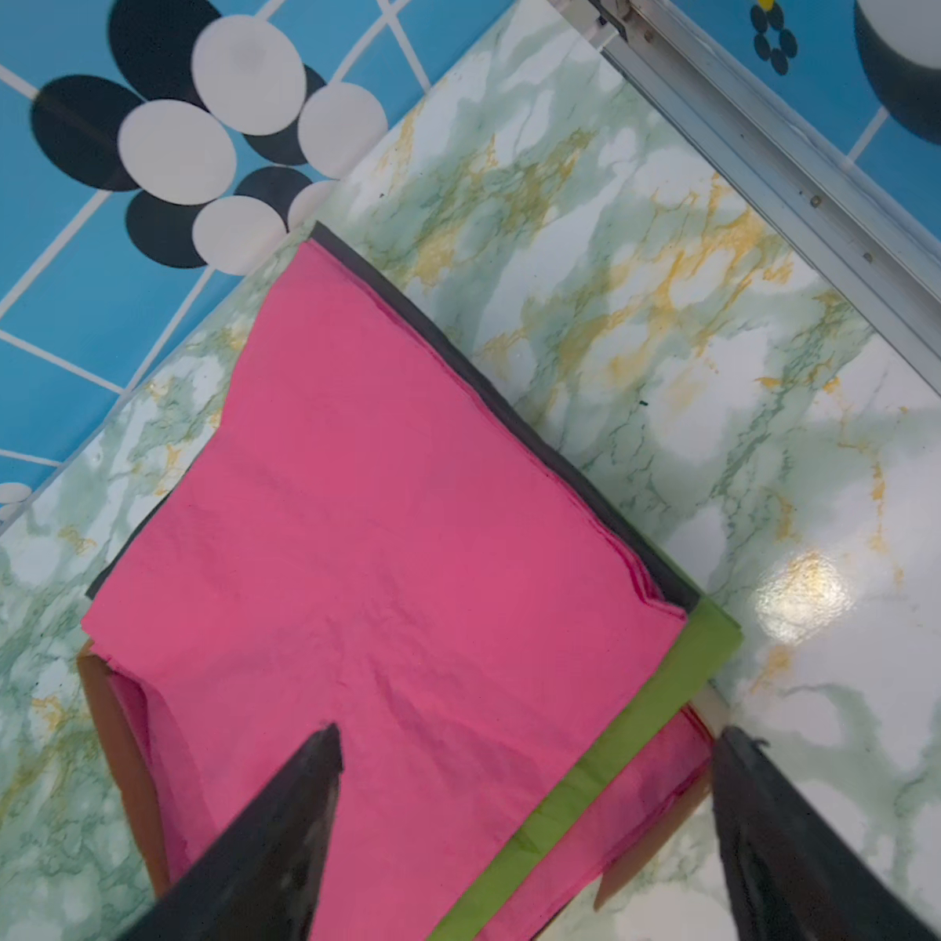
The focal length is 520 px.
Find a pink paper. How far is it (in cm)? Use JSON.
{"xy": [373, 576], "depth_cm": 20.6}
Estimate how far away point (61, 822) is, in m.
0.312
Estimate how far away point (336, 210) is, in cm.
31.3
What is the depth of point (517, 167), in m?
0.272
